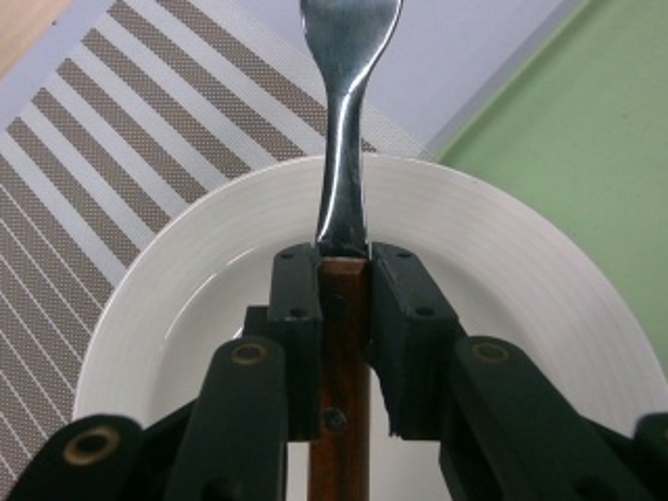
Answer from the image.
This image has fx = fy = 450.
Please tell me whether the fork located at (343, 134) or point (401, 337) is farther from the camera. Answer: The fork located at (343, 134)
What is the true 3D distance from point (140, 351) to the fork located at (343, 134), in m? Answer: 0.136 m
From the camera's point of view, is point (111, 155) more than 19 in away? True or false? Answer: False
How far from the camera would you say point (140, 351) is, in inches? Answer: 7.2 in
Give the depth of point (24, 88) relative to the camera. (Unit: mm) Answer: 258 mm
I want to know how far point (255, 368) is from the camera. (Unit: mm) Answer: 67 mm
